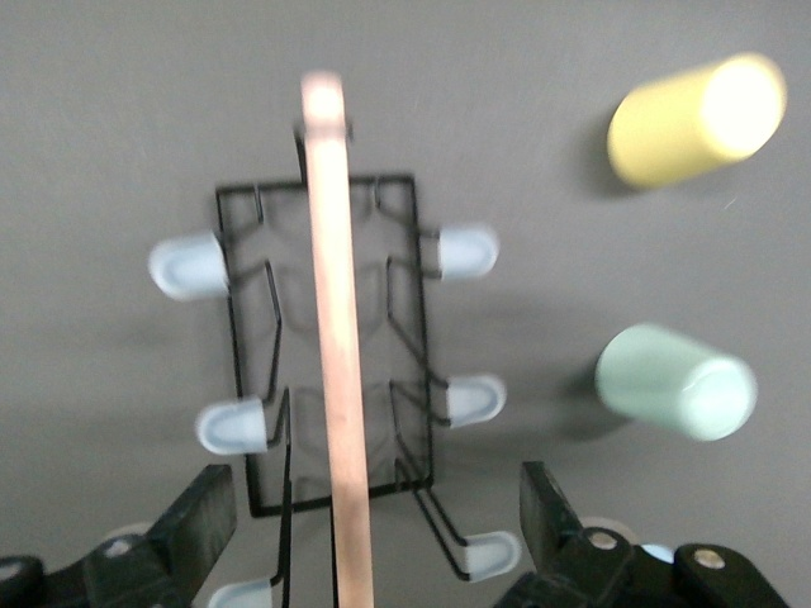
> Is the green cup at pixel <663, 379> too wide to go between the gripper's fingers at their full opening of 160 millimeters? (yes/no)
No
> in the photo, does the yellow cup at pixel <697, 120> have to go down or up to get to the green cup at pixel <663, 379>?
Down
> Considering only horizontal position, should the yellow cup at pixel <697, 120> be moved right or left to be centred in the frame?
Left
> Camera stays still; the green cup at pixel <663, 379> moves. Right or left to be horizontally centred?
Left
